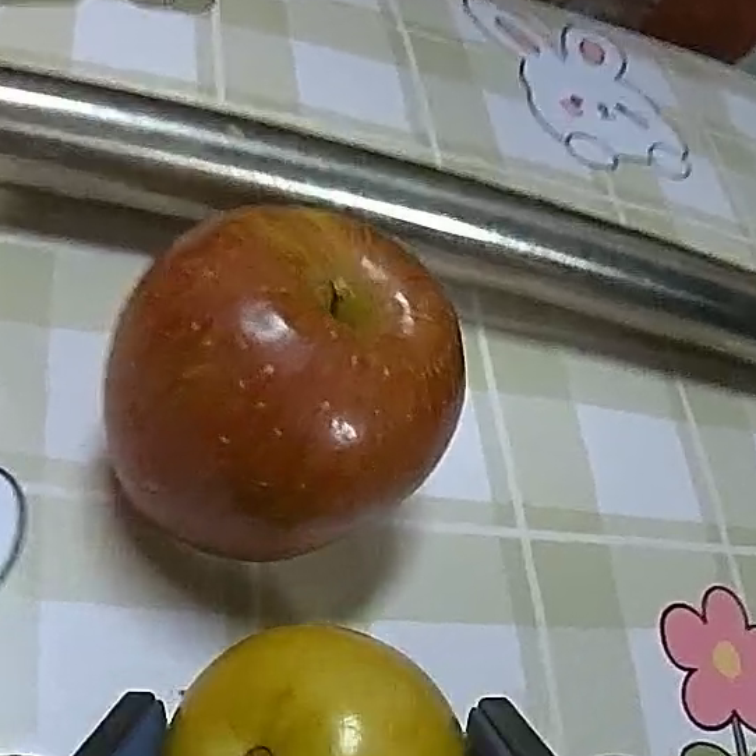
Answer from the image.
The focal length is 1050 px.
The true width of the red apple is 6.2 centimeters.
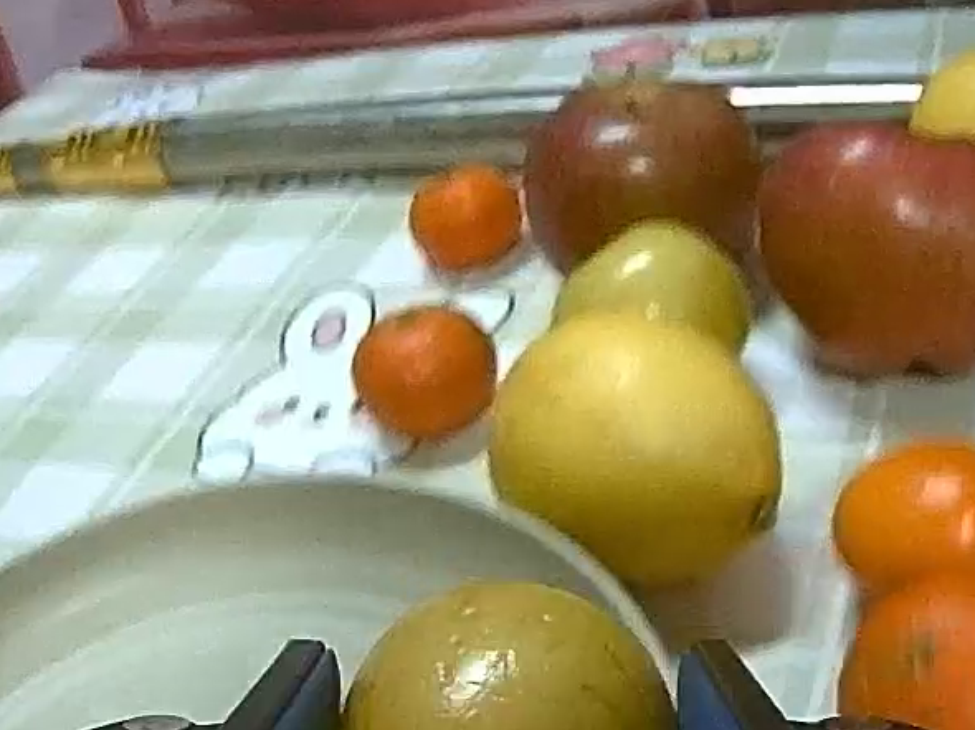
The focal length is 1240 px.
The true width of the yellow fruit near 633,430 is 6.1 centimeters.
